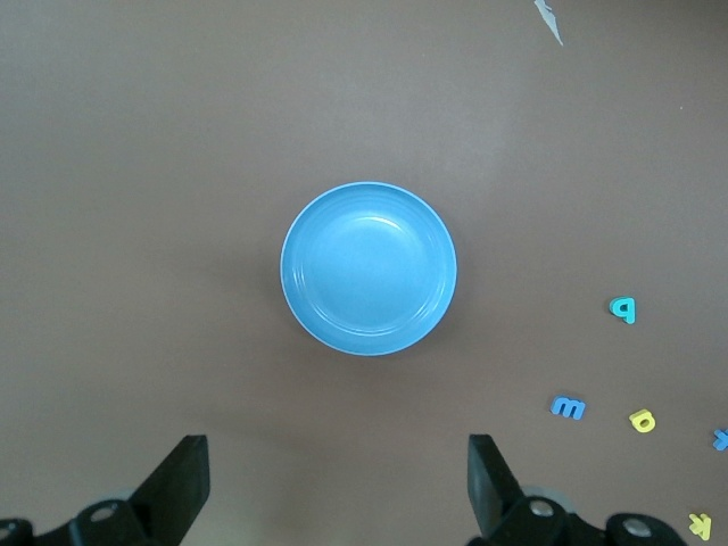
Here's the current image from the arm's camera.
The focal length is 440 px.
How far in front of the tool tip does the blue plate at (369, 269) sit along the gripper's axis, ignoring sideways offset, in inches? About 13.8 inches.
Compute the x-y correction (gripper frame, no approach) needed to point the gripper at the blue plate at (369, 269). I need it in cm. 1.1 centimeters to the right; 4.2 centimeters up.
